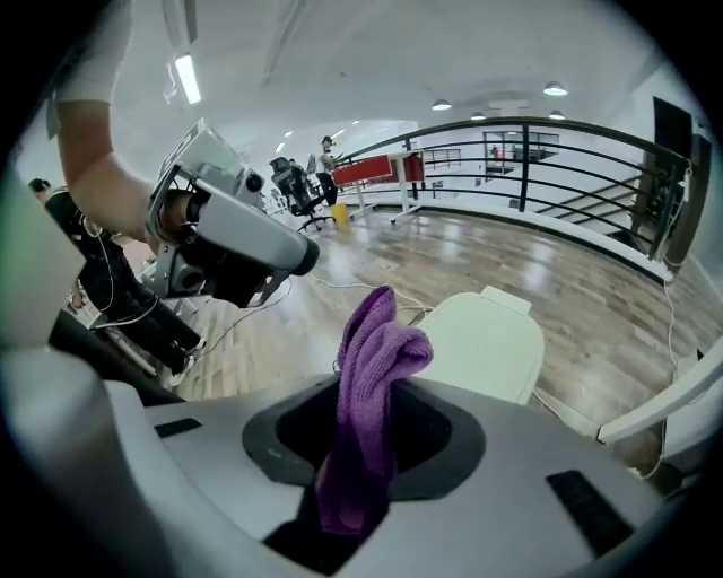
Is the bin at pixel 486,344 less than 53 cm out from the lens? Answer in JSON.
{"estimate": true}

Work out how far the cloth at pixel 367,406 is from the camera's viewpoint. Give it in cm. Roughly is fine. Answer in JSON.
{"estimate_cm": 8}

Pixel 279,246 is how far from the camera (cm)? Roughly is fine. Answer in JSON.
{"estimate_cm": 9}

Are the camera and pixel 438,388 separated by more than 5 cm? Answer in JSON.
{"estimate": true}

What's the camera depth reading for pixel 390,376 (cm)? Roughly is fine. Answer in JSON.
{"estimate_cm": 9}

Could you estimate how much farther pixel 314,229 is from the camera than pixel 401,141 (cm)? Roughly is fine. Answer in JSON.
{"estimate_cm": 80}

